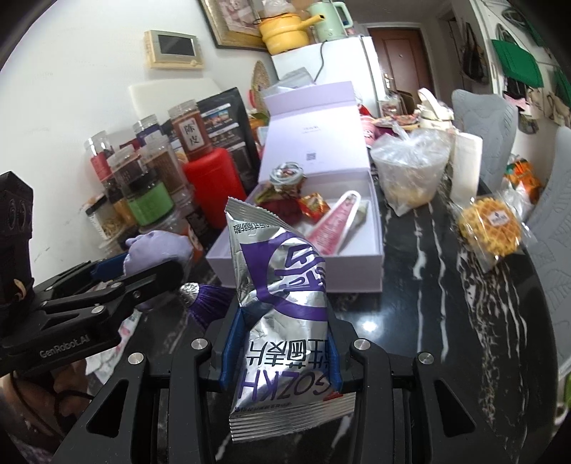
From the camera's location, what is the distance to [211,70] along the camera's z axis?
1.984 feet

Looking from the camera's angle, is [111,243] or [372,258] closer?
[372,258]

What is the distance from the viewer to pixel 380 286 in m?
0.233

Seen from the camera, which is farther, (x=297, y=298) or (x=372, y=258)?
(x=372, y=258)

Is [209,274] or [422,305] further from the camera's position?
[209,274]

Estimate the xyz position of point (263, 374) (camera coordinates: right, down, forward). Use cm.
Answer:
(-0.7, 5.0, 7.3)

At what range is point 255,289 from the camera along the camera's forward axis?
0.338 feet

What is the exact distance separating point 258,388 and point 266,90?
0.793 metres

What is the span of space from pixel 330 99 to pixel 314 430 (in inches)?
23.85

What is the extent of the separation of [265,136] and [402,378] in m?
0.706

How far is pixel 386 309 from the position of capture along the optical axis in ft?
0.714

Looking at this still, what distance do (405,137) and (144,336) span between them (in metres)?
0.561

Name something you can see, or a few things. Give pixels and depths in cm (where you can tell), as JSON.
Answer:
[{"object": "wrapped waffle", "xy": [489, 229]}, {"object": "purple tassel", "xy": [206, 299], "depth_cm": 14.0}]

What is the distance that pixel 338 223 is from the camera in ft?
1.014

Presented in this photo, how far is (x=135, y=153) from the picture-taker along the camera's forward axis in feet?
1.047

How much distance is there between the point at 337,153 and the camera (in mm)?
394

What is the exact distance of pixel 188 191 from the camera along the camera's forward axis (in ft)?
1.234

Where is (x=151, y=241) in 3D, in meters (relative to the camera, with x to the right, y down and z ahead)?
(-0.093, -0.001, 0.138)
